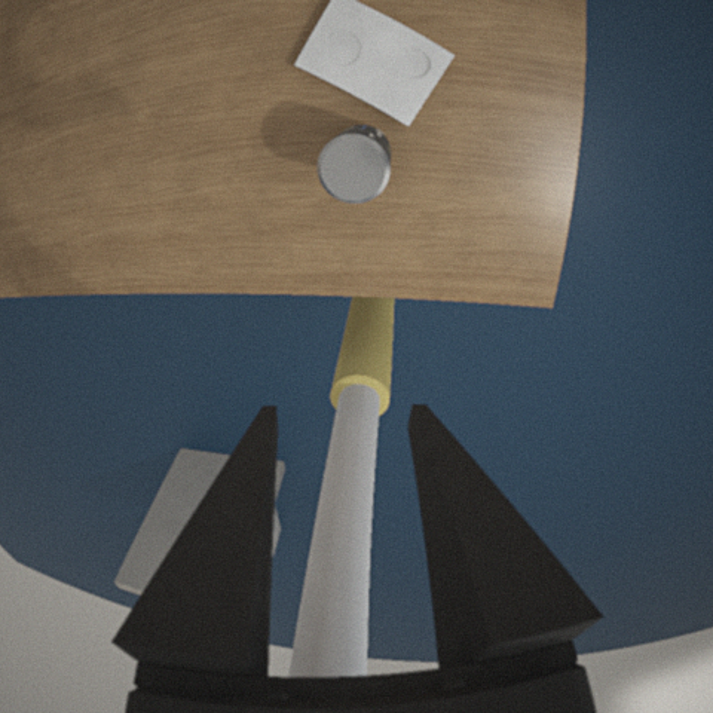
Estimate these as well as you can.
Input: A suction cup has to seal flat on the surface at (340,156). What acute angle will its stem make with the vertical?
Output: 0 degrees.
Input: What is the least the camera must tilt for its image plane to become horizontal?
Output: 36 degrees.
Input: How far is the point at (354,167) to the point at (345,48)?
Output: 6.2 inches.
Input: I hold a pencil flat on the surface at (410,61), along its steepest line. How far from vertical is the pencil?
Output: 89 degrees.
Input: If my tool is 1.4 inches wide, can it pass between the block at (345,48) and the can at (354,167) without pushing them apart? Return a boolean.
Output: False
